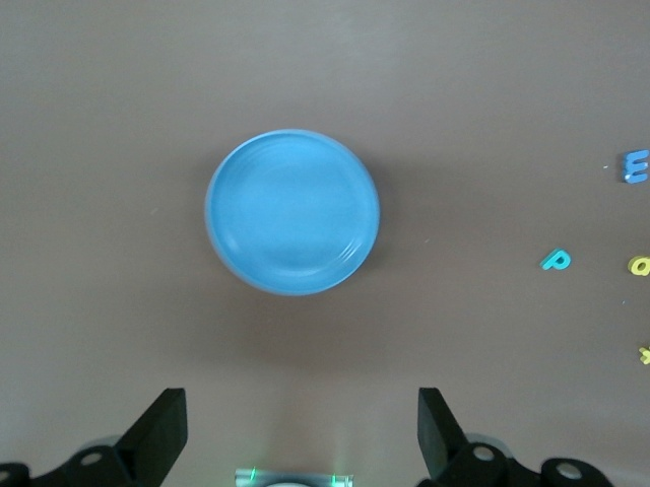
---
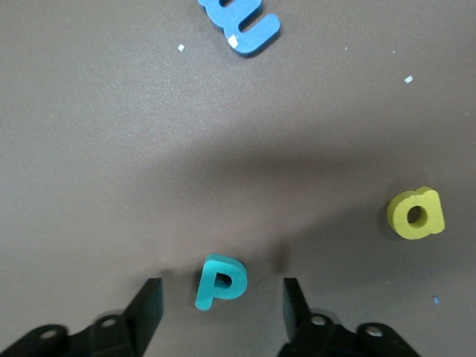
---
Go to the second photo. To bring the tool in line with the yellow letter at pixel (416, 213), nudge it right.
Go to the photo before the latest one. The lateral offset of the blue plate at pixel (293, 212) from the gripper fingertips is 3 centimetres left.
